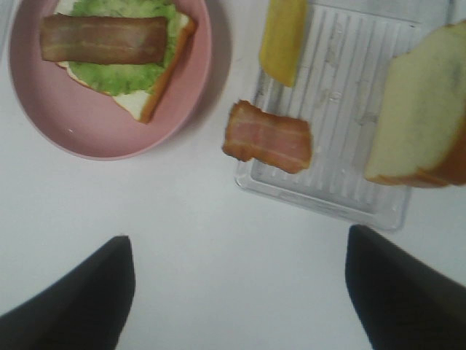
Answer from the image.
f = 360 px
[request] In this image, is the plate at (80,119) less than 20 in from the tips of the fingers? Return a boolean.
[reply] true
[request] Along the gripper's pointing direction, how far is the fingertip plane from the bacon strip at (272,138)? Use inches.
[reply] 8.1 in or so.
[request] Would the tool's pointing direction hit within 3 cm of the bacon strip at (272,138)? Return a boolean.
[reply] false
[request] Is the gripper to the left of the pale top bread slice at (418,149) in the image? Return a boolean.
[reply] true
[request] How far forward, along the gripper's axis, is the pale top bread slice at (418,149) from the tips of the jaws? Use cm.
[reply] Estimated 10.7 cm.
